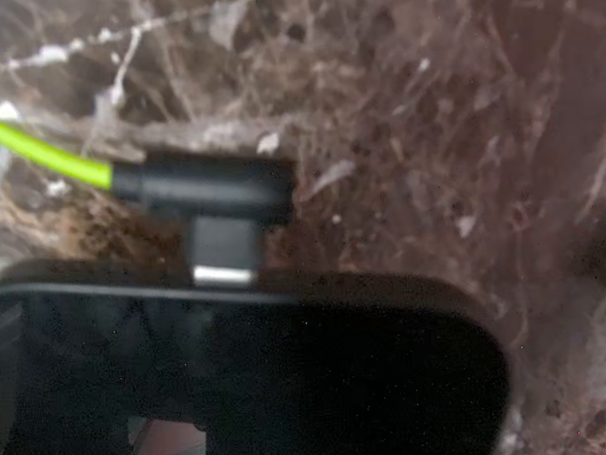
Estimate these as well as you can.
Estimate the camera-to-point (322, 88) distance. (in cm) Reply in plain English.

That's 9.2 cm.

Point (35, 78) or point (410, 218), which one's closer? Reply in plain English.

The closer one is point (35, 78).

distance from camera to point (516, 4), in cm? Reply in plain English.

10.0 cm or so.

